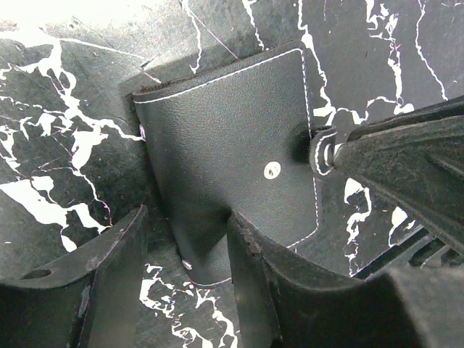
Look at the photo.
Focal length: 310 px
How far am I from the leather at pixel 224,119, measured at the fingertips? 1.9 inches
